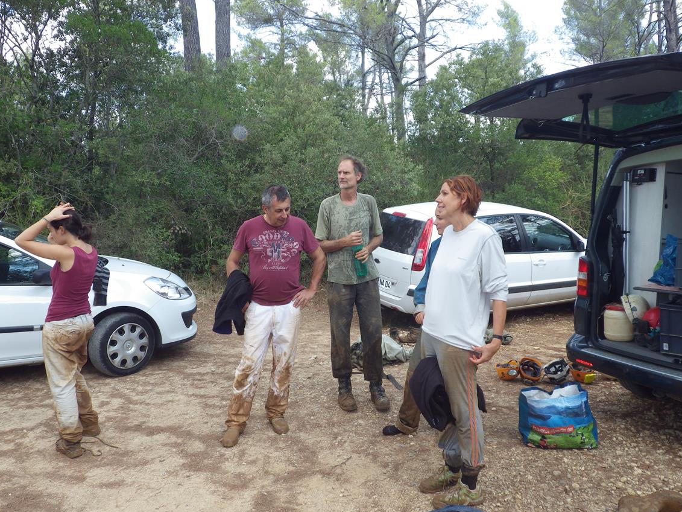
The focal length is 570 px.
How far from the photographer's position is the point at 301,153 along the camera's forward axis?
10051 millimetres

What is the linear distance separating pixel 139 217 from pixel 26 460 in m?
5.49

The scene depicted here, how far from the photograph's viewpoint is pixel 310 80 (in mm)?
14015

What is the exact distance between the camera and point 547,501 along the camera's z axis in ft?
10.6

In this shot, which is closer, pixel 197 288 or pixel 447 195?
pixel 447 195

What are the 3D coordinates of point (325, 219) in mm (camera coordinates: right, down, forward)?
(-122, -295, 4571)

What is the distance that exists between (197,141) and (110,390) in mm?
5838

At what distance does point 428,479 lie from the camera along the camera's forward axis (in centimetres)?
336

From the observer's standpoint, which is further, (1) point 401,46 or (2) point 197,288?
(1) point 401,46

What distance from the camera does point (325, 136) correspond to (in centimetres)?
1039

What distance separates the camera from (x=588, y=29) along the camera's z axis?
20.7m

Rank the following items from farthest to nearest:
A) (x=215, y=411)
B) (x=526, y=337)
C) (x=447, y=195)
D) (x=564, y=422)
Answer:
(x=526, y=337)
(x=215, y=411)
(x=564, y=422)
(x=447, y=195)

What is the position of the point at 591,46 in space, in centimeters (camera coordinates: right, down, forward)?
(913, -762, 2062)

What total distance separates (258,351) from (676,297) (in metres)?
2.97

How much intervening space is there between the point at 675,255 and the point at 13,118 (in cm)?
848

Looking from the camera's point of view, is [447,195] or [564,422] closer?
[447,195]

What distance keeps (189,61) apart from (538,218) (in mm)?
8489

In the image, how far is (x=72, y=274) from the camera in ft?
12.2

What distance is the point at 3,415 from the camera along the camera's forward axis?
15.1 ft

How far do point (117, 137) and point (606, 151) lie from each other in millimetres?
11941

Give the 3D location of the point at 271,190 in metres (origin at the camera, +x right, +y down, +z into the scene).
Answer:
(-0.49, -0.46, 3.98)

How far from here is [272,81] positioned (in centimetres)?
1285

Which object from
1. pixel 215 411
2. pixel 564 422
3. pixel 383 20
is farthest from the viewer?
pixel 383 20
